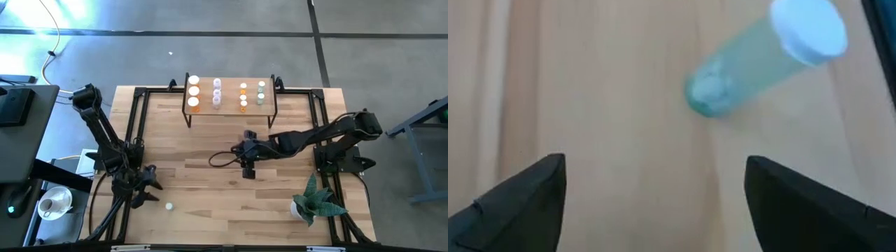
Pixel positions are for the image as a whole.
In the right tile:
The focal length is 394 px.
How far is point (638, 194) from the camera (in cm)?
15.7
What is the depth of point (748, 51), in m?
0.149
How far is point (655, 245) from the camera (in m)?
0.152
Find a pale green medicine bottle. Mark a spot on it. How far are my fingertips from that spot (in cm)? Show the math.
Where the fingertips would meet: at (664, 174), depth: about 11.0 cm
Pale green medicine bottle: at (760, 57), depth: about 14.5 cm
Forward = object depth - fingertip depth = 14.5 - 11.0 = 3.5 cm
Right of the fingertips: about 3.9 cm
Down from the fingertips: about -3.7 cm
Total distance = sqrt(forward^2 + right^2 + down^2) = sqrt(3.5^2 + 3.9^2 + (-3.7)^2) = 6.4 cm
